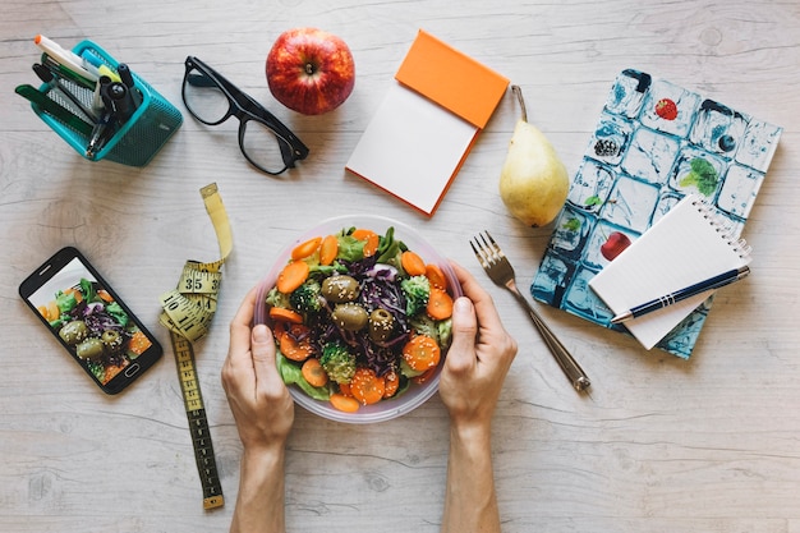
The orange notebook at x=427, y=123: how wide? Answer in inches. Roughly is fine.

4

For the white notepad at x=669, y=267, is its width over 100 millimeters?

no

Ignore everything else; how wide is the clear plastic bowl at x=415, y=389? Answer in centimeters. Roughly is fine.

20

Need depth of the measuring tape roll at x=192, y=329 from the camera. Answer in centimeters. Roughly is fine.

93

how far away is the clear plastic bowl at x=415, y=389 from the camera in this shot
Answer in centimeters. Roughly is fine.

92

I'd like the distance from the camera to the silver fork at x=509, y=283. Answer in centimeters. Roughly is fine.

93

